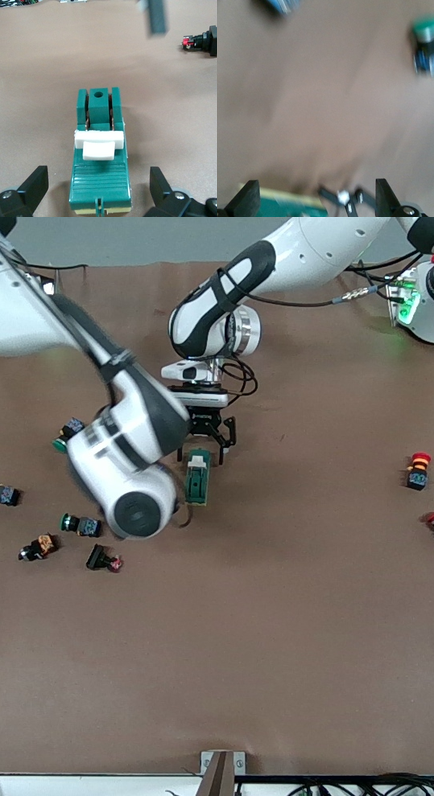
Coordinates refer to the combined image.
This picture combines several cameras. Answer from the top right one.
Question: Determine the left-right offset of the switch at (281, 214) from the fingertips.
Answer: Maybe 43 mm left.

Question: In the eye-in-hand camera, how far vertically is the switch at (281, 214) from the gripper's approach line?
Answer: It's 59 mm down.

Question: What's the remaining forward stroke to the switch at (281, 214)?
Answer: 44 mm in the pointing direction.

